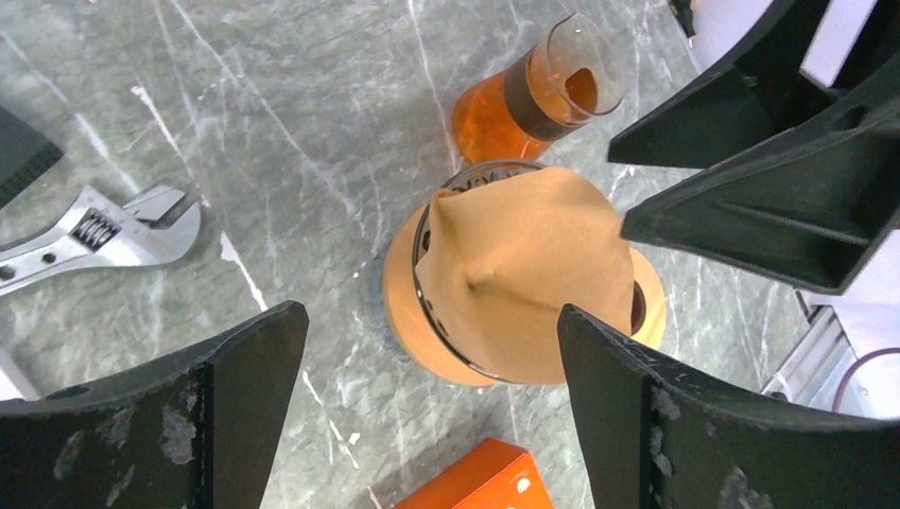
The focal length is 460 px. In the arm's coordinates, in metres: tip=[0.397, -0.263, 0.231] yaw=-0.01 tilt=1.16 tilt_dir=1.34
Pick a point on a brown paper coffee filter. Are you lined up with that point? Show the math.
Brown paper coffee filter: pixel (530, 253)
Where the gripper would land if lowered straight down: (310, 337)
Error right in the picture: about 0.052 m
Error up in the picture: about 0.028 m
Picture right, in the arm's axes = (cos(yaw), sin(yaw)) = (cos(-0.01), sin(-0.01)) = (1.000, -0.010)
Picture up, in the arm's axes = (-sin(yaw), cos(yaw)) = (0.010, 1.000)
Move = error right * picture right + error up * picture up = 0.052 * (1.000, -0.010) + 0.028 * (0.010, 1.000) = (0.052, 0.027) m
New position = tip + move = (0.397, -0.263) + (0.052, 0.027) = (0.449, -0.236) m
Distance to move = sqrt(0.052^2 + 0.027^2) = 0.059 m
Lined up (within 0.02 m)? 0.059 >= 0.02, so no
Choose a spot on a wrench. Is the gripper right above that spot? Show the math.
Wrench: pixel (101, 235)
Where the gripper would land if lowered straight down: (310, 337)
Error right in the picture: about -0.133 m
Error up in the picture: about 0.056 m
Picture right, in the arm's axes = (cos(yaw), sin(yaw)) = (cos(-0.01), sin(-0.01)) = (1.000, -0.010)
Picture up, in the arm's axes = (-sin(yaw), cos(yaw)) = (0.010, 1.000)
Move = error right * picture right + error up * picture up = -0.133 * (1.000, -0.010) + 0.056 * (0.010, 1.000) = (-0.132, 0.057) m
New position = tip + move = (0.397, -0.263) + (-0.132, 0.057) = (0.265, -0.206) m
Distance to move = sqrt((-0.132)^2 + 0.057^2) = 0.144 m
Lined up (within 0.02 m)? 0.144 >= 0.02, so no
